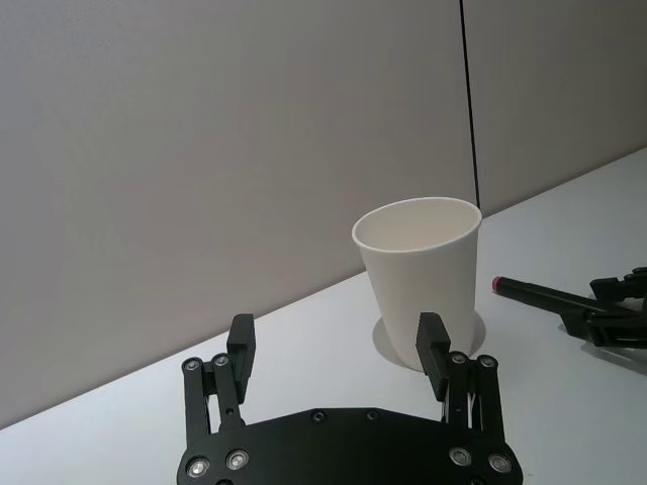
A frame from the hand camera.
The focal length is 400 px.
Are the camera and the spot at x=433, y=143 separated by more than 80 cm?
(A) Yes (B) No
(B)

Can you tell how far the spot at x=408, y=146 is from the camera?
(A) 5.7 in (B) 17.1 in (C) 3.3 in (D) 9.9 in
(B)

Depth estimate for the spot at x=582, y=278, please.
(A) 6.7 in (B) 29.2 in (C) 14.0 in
(C)

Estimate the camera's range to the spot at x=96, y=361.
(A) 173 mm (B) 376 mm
(B)

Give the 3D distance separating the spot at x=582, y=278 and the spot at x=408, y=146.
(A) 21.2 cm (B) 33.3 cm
(A)

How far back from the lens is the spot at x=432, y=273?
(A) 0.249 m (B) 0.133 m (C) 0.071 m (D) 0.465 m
(A)

